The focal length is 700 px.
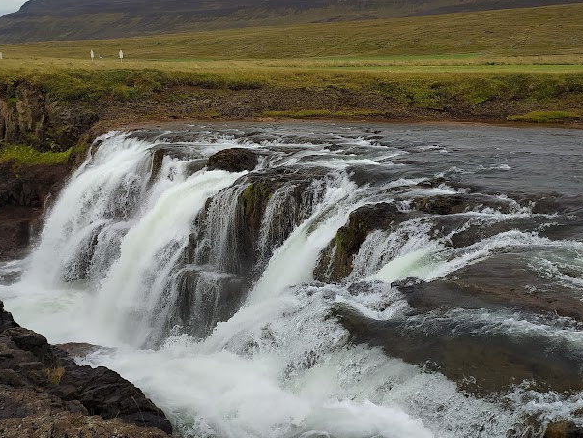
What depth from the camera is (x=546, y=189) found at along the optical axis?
763 inches

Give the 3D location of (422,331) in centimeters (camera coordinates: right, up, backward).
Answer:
(219, -187, -1167)

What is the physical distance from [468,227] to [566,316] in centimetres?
491

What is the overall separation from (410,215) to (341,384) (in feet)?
21.1

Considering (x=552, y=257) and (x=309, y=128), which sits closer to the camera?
(x=552, y=257)

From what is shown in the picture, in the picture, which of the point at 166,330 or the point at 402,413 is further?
the point at 166,330

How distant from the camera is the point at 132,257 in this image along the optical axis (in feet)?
73.8

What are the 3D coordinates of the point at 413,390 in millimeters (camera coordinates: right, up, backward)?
(1854, -2604, -10680)

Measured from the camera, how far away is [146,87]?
45.4 m

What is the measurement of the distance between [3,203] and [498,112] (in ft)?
92.4

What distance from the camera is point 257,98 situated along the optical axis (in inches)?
1758

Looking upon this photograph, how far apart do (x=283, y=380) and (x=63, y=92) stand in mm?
34370

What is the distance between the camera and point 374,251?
639 inches

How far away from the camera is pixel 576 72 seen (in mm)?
45949

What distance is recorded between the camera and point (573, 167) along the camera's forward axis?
2323 centimetres

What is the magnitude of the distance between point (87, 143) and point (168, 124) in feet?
14.1

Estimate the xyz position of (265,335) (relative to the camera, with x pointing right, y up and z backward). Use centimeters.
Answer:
(-51, -226, -1362)

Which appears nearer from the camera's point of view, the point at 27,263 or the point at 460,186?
the point at 460,186

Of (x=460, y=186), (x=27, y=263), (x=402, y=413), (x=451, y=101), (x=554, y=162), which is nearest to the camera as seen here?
(x=402, y=413)

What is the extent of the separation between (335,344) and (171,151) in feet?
54.3

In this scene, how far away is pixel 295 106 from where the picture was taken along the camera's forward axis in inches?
1708

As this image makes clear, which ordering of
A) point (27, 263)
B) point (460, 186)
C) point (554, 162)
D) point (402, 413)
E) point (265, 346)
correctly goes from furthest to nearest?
point (27, 263), point (554, 162), point (460, 186), point (265, 346), point (402, 413)

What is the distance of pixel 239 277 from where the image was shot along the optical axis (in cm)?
1963
